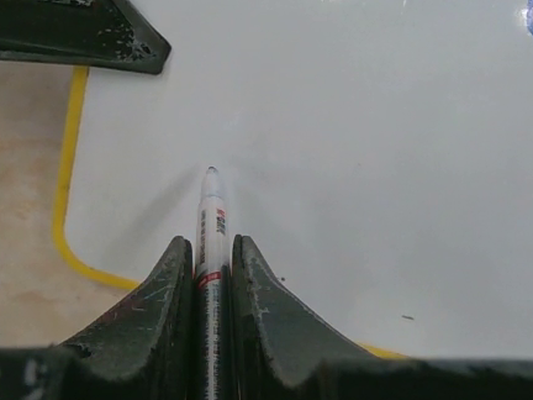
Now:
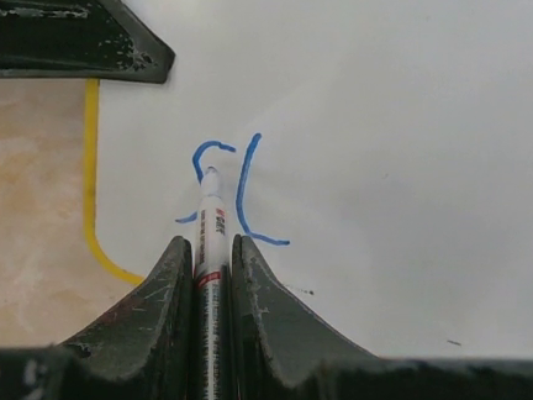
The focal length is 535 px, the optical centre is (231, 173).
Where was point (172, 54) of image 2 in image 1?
[168, 47]
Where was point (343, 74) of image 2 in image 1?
[328, 71]
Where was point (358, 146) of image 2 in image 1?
[336, 137]
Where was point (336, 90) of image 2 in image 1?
[320, 86]
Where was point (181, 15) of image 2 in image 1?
[182, 11]
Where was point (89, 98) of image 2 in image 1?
[75, 87]
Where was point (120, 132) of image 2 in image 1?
[105, 124]
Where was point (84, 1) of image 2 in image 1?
out of view
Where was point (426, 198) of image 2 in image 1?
[391, 183]
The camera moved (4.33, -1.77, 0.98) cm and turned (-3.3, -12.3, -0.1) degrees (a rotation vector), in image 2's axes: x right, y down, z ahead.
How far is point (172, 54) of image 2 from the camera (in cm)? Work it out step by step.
Match in image 1: (168, 47)
Lens distortion: small
Without the rotation = (168, 47) rotated by (3.3, 12.3, 0.1) degrees = (284, 14)
Disparity in x = 284 - 172 = 112 px
Pixels from centre = 284 - 231 = 53 px
Depth = (focal length × move right - pixels from centre × move ahead) / disparity = (535 × 4.33 - 53 × 0.98) / 112 = (2316.55 - 51.94) / 112 = 2264.61 / 112 = 20.2 cm
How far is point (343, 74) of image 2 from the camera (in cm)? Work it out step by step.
Match in image 1: (328, 71)
Lens distortion: small
Without the rotation = (328, 71) rotated by (3.3, 12.3, 0.1) degrees = (456, 31)
Disparity in x = 456 - 343 = 113 px
Pixels from centre = 456 - 231 = 225 px
Depth = (focal length × move right - pixels from centre × move ahead) / disparity = (535 × 4.33 - 225 × 0.98) / 113 = (2316.55 - 220.5) / 113 = 2096.05 / 113 = 18.5 cm
